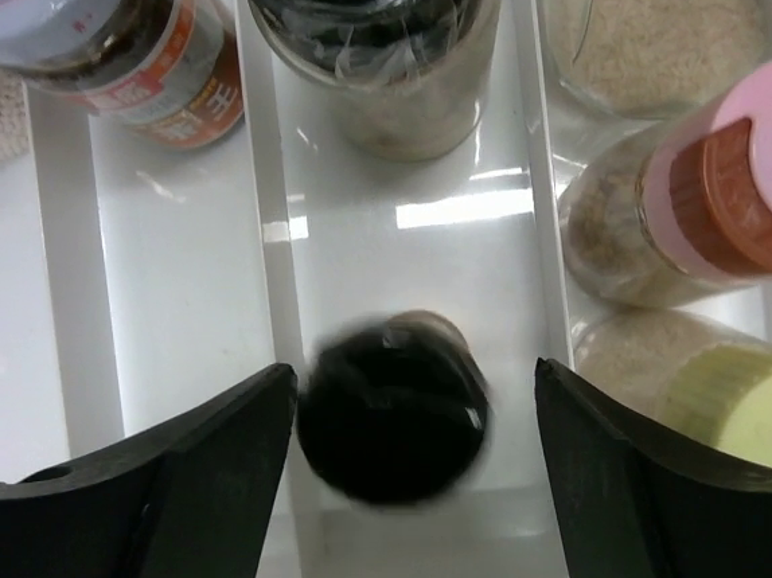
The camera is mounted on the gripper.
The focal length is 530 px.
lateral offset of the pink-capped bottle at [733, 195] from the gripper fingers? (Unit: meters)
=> Right: 0.066m
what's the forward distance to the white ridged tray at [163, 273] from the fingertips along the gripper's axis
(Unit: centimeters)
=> 6.8cm
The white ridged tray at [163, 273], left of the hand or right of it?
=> Left
